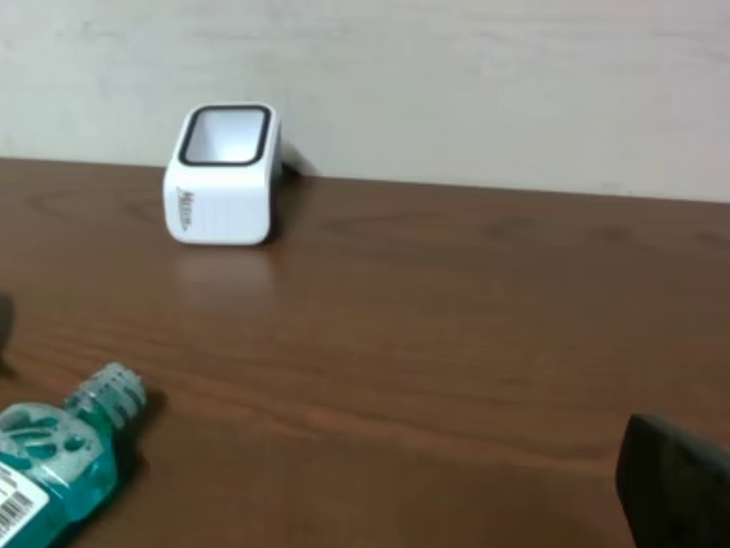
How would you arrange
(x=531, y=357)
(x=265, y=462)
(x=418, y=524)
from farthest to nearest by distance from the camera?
(x=531, y=357), (x=265, y=462), (x=418, y=524)

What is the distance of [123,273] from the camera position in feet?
1.535

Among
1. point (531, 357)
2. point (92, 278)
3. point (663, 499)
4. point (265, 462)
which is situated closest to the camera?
point (663, 499)

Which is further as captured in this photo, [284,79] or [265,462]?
[284,79]

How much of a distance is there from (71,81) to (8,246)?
0.707ft

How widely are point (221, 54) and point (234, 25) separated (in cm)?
3.1

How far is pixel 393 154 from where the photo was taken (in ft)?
1.986

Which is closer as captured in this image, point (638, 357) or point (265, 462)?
point (265, 462)

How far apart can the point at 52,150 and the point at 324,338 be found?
45.9cm

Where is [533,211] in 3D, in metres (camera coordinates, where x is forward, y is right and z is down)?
(0.560, 0.144, -0.055)

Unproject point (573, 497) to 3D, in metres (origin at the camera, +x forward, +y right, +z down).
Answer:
(0.305, 0.096, 0.104)

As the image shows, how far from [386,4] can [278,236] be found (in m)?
0.221

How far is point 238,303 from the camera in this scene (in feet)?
1.427

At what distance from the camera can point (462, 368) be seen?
38.2cm

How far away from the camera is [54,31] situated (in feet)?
1.949

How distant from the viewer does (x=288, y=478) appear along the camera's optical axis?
30.8cm

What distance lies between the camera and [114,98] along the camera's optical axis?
62.2 cm

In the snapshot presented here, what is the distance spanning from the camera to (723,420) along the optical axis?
351 millimetres

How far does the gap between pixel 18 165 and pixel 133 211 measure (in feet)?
0.699

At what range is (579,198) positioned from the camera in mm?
587

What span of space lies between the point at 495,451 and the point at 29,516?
22.0 cm

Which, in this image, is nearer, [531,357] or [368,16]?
[531,357]

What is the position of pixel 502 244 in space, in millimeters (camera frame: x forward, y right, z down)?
(512, 108, -24)
